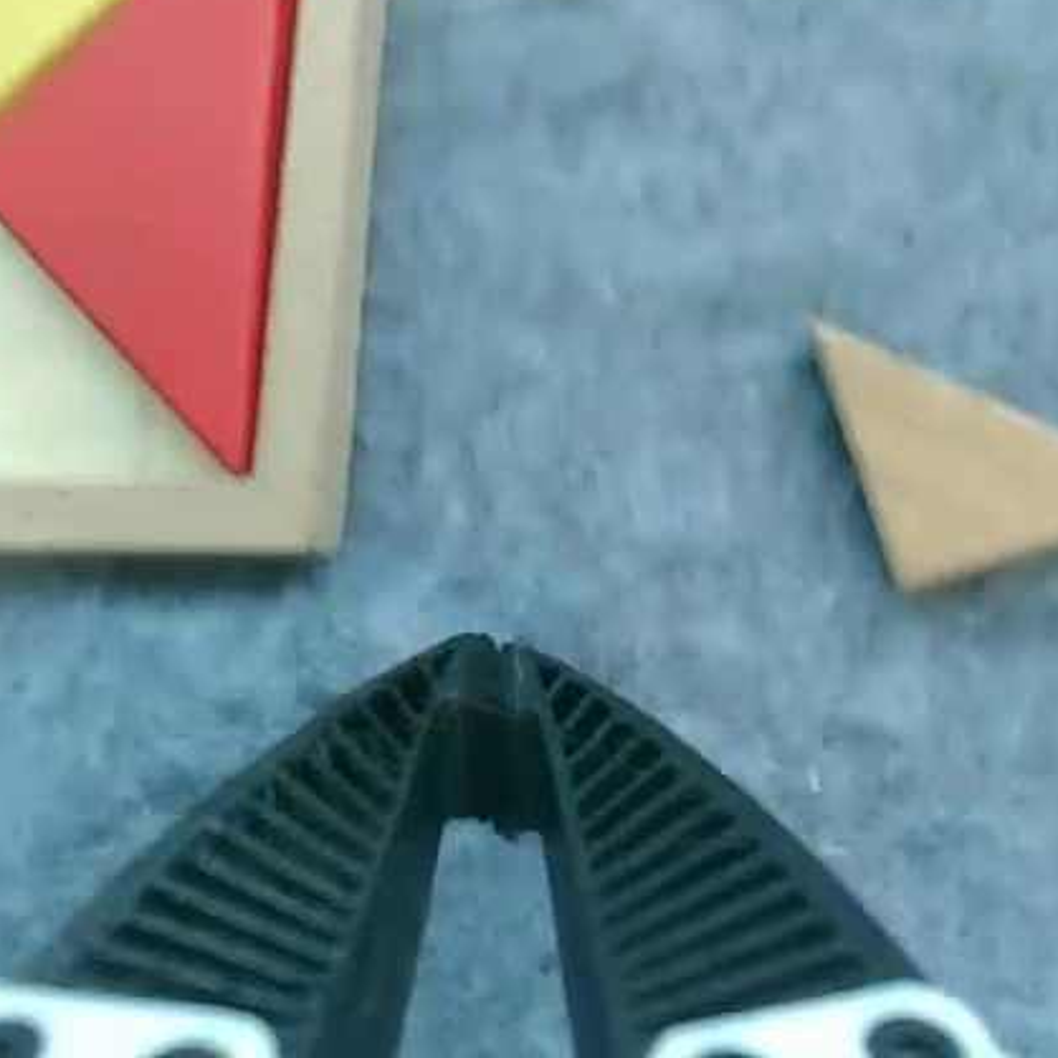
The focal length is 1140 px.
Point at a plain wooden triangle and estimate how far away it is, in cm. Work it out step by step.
Position in the image: (980, 472)
Opposite edges: (930, 588), (1011, 408)
Size in the image = √((1011 - 930)² + (588 - 408)²) = 197 px
Physical size ≈ 2.2 cm
Depth = focal length × physical size / size in the image = 1140 × 2.2 / 197 = 12.7 cm
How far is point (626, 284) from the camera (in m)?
0.149
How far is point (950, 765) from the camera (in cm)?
13.2
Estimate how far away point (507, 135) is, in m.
0.158
